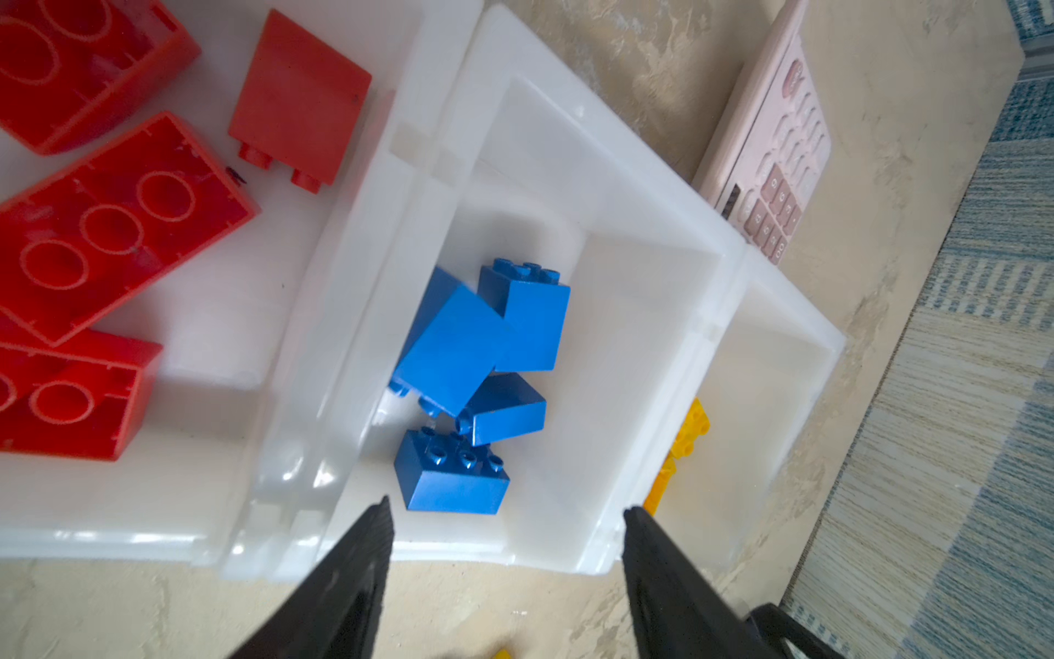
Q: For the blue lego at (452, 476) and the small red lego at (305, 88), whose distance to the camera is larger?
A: the blue lego
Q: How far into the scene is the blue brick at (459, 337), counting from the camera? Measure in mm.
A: 131 millimetres
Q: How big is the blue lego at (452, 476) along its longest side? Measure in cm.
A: 5.3 centimetres
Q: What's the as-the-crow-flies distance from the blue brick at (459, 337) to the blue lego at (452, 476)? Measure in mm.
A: 70 millimetres
